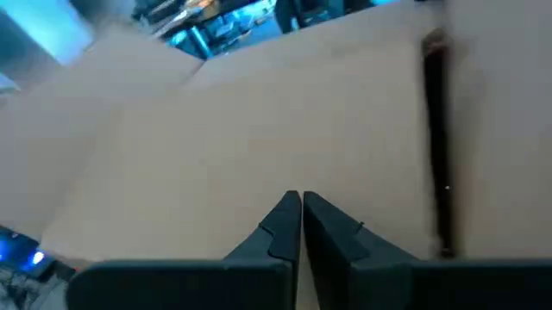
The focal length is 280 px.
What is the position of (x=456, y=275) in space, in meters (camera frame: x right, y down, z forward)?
(0.022, 0.015, 0.035)

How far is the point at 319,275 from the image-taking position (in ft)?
0.268

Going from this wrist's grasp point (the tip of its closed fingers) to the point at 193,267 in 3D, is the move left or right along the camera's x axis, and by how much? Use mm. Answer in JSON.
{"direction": "left", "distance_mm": 21}

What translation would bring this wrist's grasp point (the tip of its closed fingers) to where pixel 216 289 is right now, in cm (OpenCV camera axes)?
(-1.8, -0.2, -7.4)

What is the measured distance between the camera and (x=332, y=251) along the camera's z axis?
0.069m

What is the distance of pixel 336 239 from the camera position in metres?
0.068

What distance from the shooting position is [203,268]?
3.4 cm

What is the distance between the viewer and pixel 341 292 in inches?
2.49

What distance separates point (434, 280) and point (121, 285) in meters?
0.039

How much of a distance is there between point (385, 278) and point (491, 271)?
0.047 ft

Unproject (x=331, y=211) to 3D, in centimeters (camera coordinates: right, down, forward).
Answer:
(1.6, 1.6, 8.5)

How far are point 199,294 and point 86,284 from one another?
1.4cm

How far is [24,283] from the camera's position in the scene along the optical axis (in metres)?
2.119

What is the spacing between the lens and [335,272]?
6.7 centimetres

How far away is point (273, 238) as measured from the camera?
6.7 centimetres

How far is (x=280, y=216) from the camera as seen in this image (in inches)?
3.14

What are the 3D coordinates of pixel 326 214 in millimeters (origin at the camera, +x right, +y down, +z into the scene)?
(14, 17, 82)

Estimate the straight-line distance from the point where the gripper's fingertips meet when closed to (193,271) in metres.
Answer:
0.078
